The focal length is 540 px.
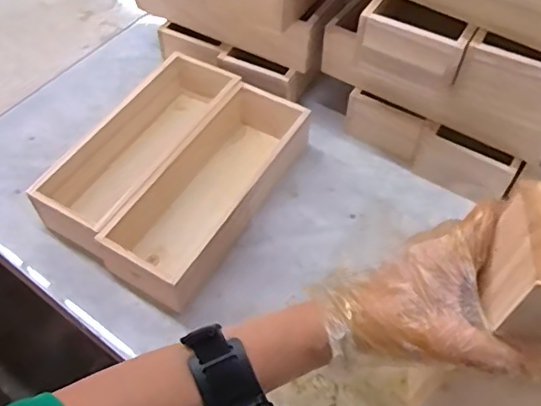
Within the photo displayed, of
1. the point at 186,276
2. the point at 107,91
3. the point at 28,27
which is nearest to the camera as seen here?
the point at 186,276

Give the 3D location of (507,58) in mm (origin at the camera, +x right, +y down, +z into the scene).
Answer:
(212, -130, 494)

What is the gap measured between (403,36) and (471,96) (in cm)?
9.3

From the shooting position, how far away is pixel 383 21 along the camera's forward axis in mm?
521

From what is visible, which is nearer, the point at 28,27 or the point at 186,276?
the point at 186,276

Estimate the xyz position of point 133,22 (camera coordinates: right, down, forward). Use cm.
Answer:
(-21.3, -28.1, 83.0)

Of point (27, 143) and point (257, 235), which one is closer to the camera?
point (257, 235)

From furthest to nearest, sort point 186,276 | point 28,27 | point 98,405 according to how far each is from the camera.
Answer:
point 28,27, point 186,276, point 98,405

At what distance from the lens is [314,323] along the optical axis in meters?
0.337

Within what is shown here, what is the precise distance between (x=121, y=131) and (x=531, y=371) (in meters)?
0.505

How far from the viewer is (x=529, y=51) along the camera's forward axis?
1.647 feet

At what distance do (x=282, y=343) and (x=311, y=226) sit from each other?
11.28 inches

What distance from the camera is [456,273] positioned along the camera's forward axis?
0.319 metres

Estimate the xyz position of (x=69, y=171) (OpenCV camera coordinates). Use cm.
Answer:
(-22.4, -3.6, 59.0)

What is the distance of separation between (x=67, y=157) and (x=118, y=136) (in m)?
0.082

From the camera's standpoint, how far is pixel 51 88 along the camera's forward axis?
74.4 centimetres

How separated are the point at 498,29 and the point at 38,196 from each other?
0.475 m

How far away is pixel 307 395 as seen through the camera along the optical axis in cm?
48.8

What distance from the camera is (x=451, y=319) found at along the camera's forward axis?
1.028ft

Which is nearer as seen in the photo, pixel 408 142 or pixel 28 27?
pixel 408 142

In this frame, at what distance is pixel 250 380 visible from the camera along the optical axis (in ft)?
1.089

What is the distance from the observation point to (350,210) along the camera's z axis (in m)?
0.625

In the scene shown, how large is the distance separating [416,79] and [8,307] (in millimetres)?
1192
